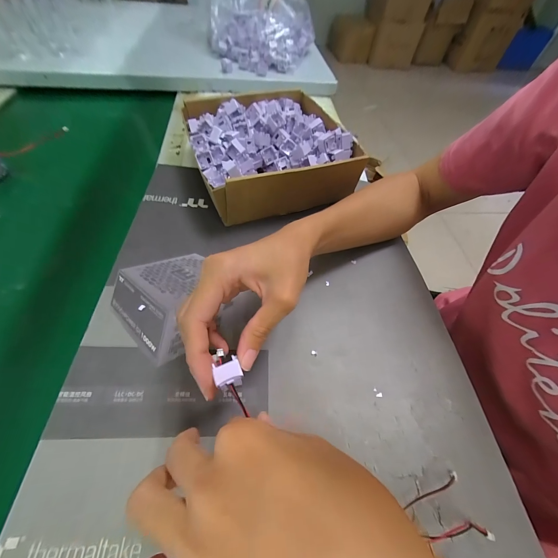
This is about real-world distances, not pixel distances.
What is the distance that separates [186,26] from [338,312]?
79.4 centimetres

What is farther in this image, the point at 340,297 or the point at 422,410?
the point at 340,297

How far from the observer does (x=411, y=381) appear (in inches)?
9.68

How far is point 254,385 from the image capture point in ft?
0.752

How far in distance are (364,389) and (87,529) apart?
224 mm

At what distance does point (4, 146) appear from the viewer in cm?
53.0

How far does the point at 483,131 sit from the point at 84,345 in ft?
1.442

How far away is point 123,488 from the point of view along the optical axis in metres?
0.182

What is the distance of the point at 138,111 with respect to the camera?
566mm

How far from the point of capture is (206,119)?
354mm

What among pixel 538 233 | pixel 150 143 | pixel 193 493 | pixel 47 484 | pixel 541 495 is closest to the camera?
pixel 193 493

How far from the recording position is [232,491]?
10.1 cm

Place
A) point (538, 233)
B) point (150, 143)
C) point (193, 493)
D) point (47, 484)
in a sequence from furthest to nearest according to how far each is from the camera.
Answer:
point (150, 143), point (538, 233), point (47, 484), point (193, 493)

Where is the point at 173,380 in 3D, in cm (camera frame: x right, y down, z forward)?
(-9.1, 8.8, 22.4)

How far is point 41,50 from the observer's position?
0.537 meters

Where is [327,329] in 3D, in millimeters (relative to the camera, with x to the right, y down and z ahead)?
(50, 52, 265)

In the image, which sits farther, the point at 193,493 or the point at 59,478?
the point at 59,478

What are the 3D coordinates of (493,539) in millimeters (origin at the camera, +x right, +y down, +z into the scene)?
(153, 186, 184)

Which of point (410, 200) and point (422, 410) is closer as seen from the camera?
point (422, 410)

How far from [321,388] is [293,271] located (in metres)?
0.115

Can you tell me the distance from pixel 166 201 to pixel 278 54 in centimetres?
47.9

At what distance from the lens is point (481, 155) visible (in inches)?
10.53

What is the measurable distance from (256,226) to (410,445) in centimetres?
28.2
